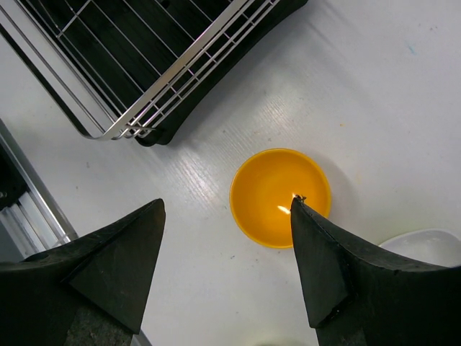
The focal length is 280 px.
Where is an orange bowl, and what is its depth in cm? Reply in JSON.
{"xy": [279, 198], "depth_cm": 35.0}
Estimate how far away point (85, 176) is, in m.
0.44
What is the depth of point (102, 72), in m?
0.40
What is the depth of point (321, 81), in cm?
36.2
